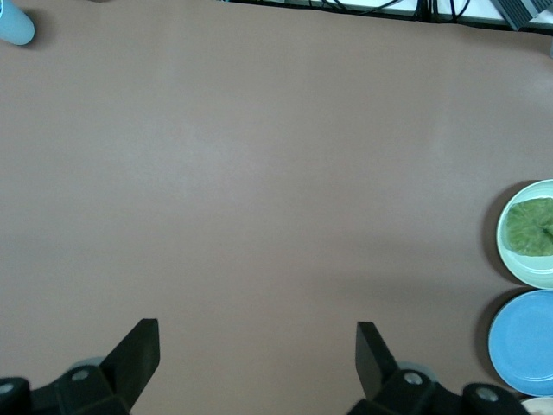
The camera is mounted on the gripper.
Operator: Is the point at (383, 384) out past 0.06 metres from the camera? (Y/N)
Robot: Y
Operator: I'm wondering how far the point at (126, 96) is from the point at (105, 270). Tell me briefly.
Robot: 0.338 metres
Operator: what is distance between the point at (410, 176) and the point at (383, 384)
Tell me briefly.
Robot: That's roughly 0.571 metres.
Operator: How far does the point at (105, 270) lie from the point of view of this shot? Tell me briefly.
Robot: Around 0.647 metres.
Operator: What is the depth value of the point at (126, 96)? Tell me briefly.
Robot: It's 0.637 metres away.
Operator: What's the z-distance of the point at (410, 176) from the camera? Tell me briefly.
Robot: About 0.626 metres.
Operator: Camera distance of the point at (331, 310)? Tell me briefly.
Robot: Its depth is about 0.637 metres.
